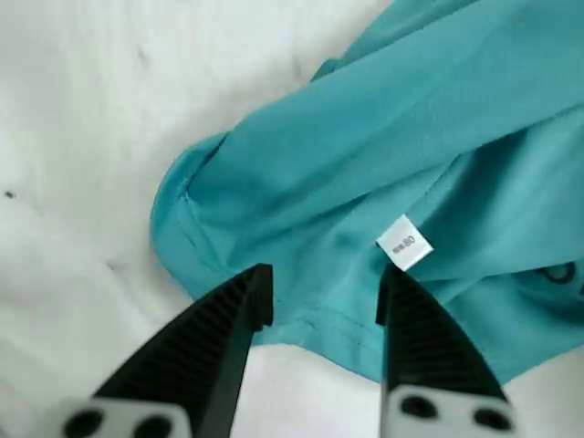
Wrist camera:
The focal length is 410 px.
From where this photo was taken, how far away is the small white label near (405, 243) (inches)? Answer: Depth: 6.5 inches.
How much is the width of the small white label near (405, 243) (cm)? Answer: My estimate is 1.5 centimetres.
